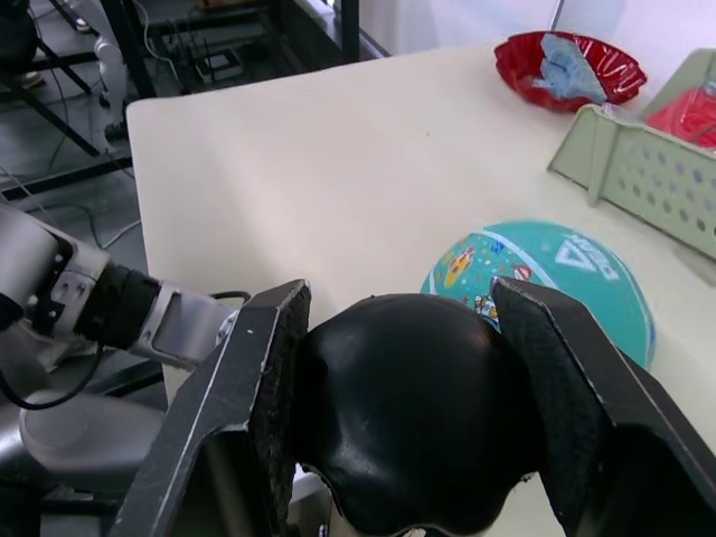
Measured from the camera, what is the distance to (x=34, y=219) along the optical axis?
298 mm

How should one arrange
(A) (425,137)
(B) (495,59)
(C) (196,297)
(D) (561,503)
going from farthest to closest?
(B) (495,59), (A) (425,137), (C) (196,297), (D) (561,503)

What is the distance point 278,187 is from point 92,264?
29.9 centimetres

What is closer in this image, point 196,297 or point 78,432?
point 196,297

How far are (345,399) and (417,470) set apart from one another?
16 mm

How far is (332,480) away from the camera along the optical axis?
69 millimetres

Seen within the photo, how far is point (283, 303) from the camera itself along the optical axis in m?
0.078

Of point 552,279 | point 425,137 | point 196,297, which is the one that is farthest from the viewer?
point 425,137

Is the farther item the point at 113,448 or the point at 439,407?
the point at 113,448

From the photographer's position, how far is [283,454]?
0.069 m

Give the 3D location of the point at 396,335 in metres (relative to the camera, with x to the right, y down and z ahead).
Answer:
(0.007, 0.012, 0.079)

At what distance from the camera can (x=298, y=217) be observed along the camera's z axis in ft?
1.776

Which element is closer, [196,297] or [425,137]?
[196,297]

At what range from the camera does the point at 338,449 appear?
0.069 meters

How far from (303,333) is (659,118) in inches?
27.04

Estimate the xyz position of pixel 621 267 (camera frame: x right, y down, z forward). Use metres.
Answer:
(0.180, 0.001, 0.294)

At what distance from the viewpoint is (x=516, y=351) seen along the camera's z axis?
84 millimetres

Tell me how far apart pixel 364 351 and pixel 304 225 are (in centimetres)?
46.4

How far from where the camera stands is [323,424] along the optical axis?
0.238 feet

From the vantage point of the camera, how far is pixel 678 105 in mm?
585

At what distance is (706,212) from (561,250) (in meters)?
0.285

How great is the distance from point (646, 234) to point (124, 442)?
652 mm

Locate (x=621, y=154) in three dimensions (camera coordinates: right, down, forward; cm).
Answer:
(30.6, -12.9, 49.9)
